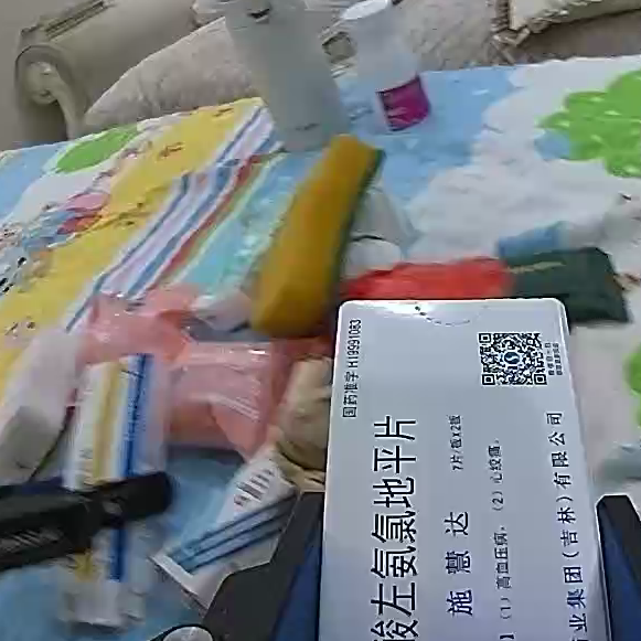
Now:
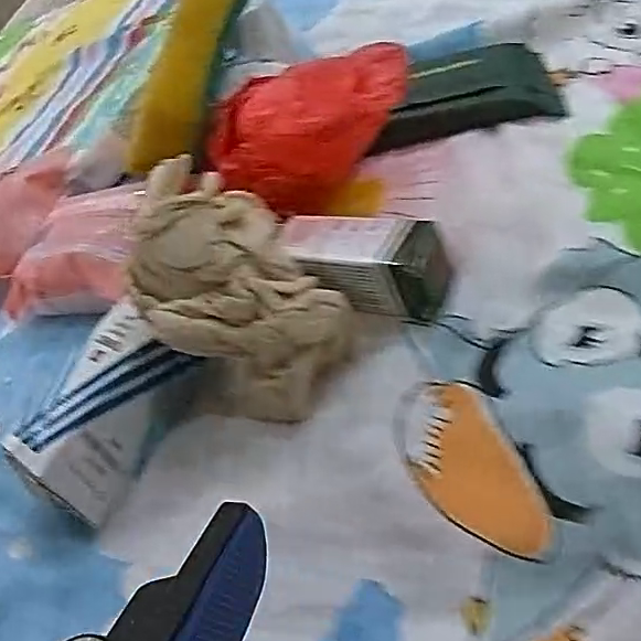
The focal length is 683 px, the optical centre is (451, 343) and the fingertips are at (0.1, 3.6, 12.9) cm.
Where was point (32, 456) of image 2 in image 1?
[186, 576]
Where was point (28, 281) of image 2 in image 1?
[162, 417]
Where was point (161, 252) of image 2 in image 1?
[308, 434]
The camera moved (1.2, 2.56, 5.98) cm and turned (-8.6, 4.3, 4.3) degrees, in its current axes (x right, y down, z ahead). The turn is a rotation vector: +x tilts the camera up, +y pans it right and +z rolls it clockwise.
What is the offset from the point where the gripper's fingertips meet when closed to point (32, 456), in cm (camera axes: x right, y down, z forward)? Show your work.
Match in image 1: (186, 576)
Lens distortion: too large to triangulate
Depth by eye ≈ 16.4 cm
Right of the camera ≈ -11.8 cm
Down from the camera ≈ 3.2 cm
From the fingertips = (right, down, depth) - fingertips = (-11.8, 3.2, 16.4) - (0.1, 3.6, 12.9) = (-11.9, -0.4, 3.5) cm
Between the fingers? no
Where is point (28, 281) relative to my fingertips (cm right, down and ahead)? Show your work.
Match in image 1: (162, 417)
Lens distortion: too large to triangulate
Depth by eye ≈ 23.3 cm
Right of the camera ≈ -16.9 cm
Down from the camera ≈ -2.4 cm
From the fingertips = (right, down, depth) - fingertips = (-16.9, -2.4, 23.3) - (0.1, 3.6, 12.9) = (-17.0, -6.0, 10.4) cm
Between the fingers? no
